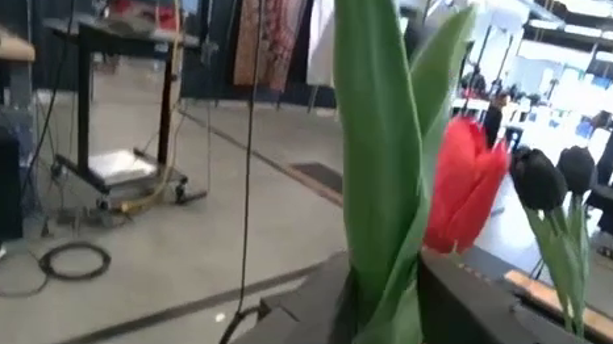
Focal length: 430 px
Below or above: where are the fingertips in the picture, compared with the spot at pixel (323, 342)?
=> The fingertips appear above the spot at pixel (323, 342) in the picture.
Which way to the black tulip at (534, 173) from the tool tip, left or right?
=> Pretty sure it's right.
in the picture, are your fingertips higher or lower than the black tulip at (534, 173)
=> In the picture, the fingertips appear lower than the black tulip at (534, 173).
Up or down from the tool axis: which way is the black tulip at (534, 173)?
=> It's down.
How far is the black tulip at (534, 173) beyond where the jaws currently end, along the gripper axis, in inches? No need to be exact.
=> The black tulip at (534, 173): 8 inches.
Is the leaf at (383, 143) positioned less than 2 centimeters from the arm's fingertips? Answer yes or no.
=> No.
